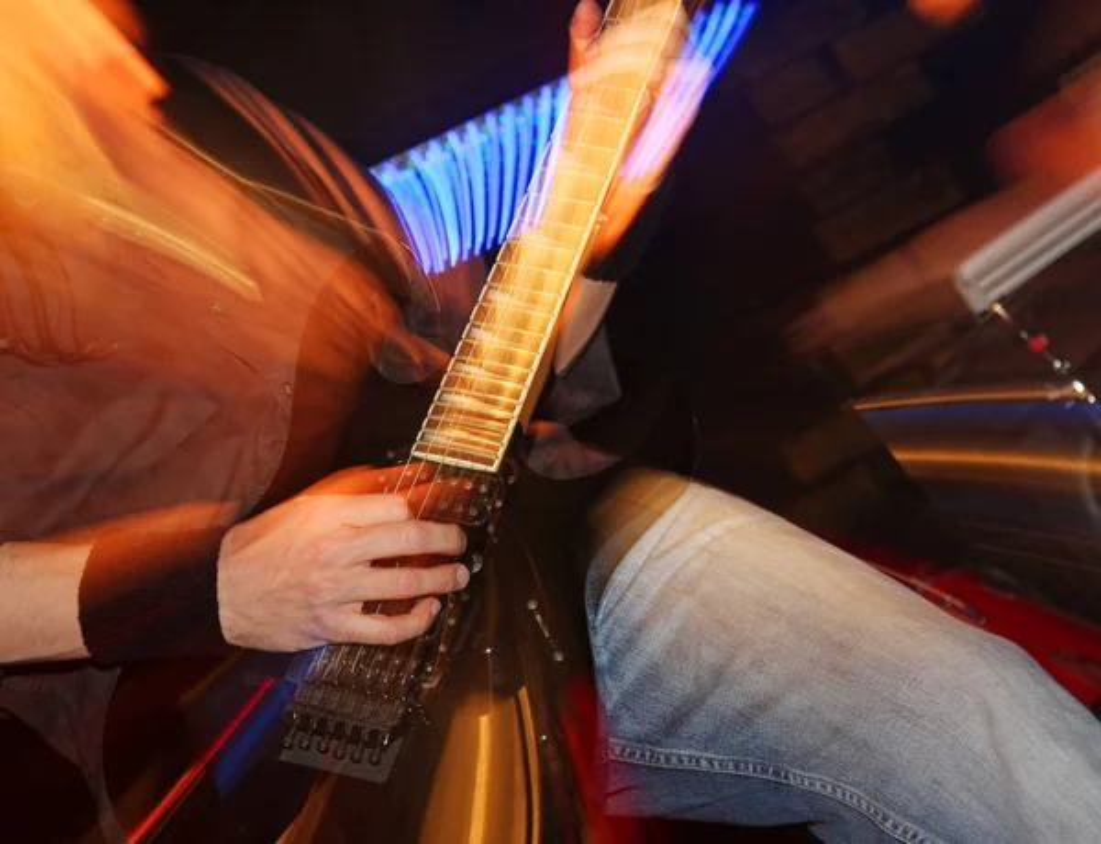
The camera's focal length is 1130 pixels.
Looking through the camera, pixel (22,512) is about 742 mm away.
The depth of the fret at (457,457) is 726 mm.
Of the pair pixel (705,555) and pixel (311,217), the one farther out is pixel (311,217).
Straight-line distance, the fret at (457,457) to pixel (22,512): 291 mm.
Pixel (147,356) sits 808 mm from the camera.
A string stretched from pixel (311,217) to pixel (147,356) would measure 178 mm.
